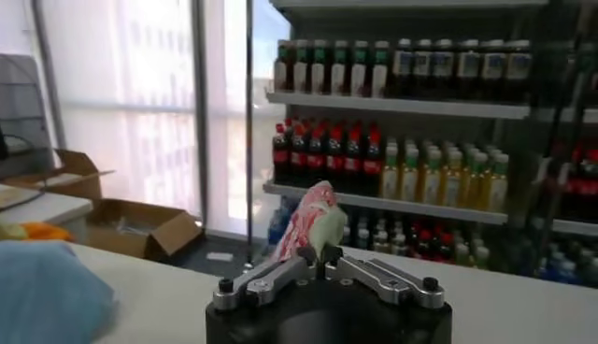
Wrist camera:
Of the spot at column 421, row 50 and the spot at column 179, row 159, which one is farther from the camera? spot at column 179, row 159
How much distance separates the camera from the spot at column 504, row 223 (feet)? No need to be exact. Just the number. 3
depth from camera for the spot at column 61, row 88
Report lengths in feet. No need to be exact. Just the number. 7
